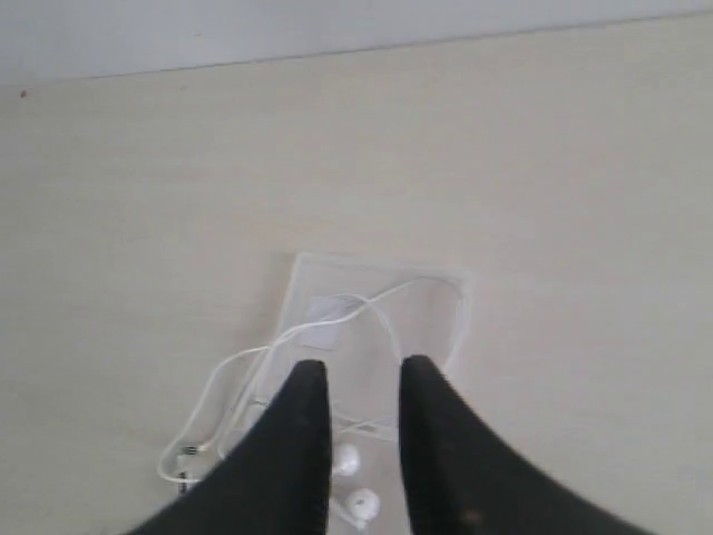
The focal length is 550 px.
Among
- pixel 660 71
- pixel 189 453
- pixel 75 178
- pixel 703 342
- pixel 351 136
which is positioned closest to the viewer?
pixel 703 342

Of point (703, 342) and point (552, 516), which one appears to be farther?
point (703, 342)

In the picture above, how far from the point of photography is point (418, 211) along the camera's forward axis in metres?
0.34

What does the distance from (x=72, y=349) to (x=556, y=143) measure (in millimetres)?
357

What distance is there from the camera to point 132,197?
1.425ft

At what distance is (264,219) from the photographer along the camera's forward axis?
378mm

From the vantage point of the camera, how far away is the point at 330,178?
0.37 m

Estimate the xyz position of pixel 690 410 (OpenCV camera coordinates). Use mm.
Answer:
(154, 76, 254)

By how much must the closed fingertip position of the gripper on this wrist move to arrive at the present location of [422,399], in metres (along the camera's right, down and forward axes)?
(0.010, -0.007, -0.025)

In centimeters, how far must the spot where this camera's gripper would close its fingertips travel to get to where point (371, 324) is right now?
20.3

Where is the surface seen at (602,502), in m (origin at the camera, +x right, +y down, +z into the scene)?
(0.114, 0.118, 0.255)

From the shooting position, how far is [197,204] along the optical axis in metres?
0.41

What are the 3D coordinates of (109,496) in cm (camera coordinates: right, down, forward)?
(-15.2, 15.7, 34.6)

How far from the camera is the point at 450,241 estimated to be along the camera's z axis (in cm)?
32.2

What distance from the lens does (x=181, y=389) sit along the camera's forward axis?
0.35 m

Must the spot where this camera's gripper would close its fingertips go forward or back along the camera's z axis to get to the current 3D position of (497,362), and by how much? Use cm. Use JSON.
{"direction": "forward", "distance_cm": 17.0}

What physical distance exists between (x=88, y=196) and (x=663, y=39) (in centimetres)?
42.4

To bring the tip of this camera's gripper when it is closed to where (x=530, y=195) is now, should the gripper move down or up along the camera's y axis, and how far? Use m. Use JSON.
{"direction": "up", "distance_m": 0.062}

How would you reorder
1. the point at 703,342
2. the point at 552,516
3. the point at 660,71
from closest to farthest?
the point at 552,516 → the point at 703,342 → the point at 660,71

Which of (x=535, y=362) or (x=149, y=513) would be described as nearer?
(x=535, y=362)

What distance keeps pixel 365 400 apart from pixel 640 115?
0.717ft

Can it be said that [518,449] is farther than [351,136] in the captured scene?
No

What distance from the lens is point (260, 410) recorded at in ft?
1.08

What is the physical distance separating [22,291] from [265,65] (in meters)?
0.26

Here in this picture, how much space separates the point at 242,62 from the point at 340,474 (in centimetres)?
31.4

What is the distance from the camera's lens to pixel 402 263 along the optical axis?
1.077ft

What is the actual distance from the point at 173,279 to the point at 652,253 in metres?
0.30
